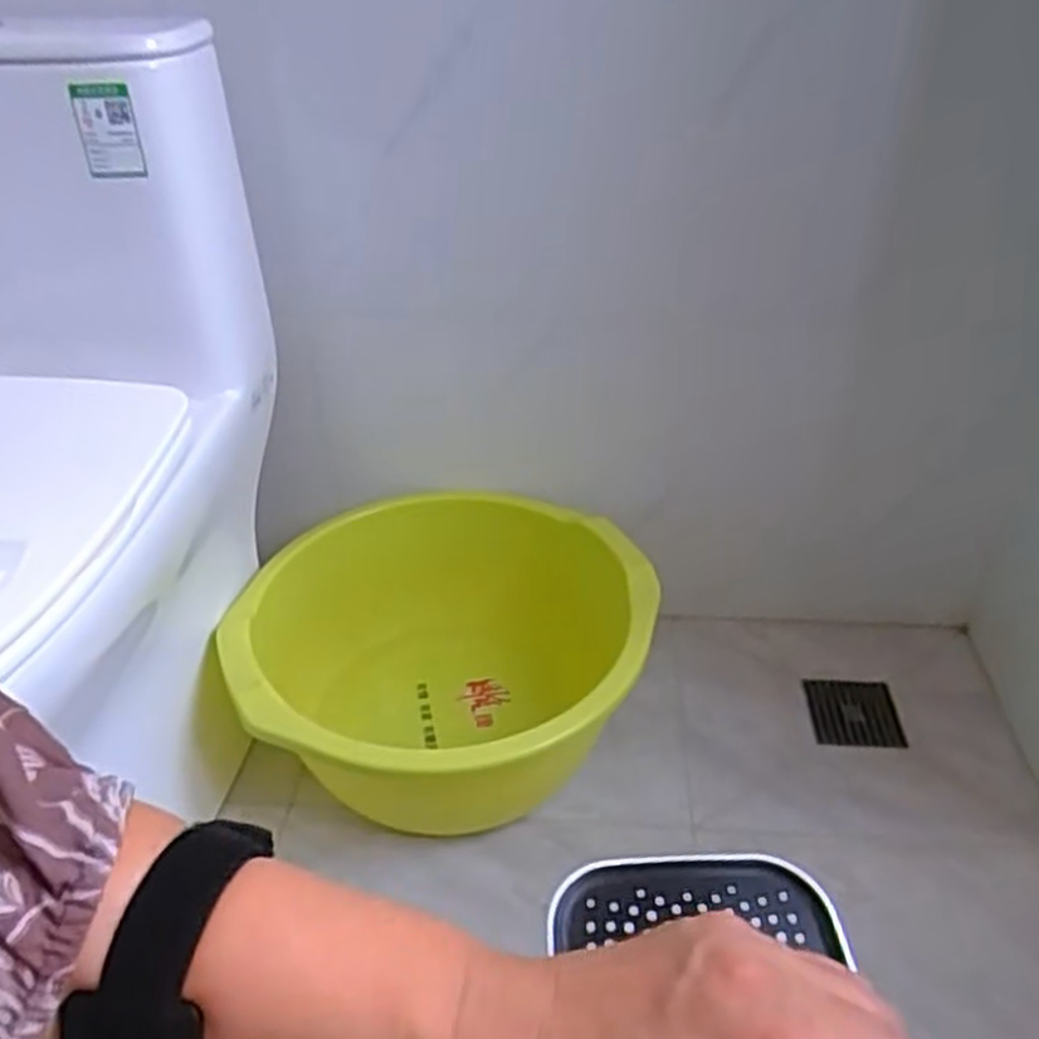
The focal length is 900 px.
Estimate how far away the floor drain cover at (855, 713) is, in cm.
101.9
